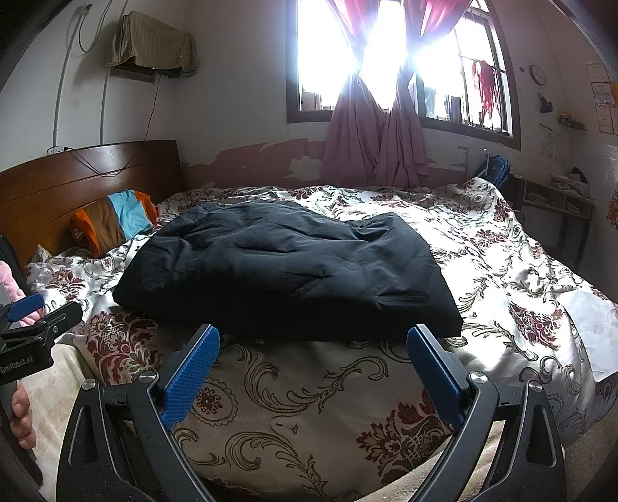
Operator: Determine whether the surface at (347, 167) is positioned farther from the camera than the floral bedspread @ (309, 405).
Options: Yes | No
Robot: Yes
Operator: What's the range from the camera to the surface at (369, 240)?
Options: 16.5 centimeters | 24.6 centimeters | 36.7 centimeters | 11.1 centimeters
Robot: 36.7 centimeters
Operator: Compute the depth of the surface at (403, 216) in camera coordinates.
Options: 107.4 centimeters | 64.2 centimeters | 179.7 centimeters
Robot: 64.2 centimeters
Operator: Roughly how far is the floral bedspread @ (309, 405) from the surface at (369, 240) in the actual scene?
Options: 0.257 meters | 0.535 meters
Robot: 0.257 meters
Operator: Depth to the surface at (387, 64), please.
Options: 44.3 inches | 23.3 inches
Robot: 44.3 inches
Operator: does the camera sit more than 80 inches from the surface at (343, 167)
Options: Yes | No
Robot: No
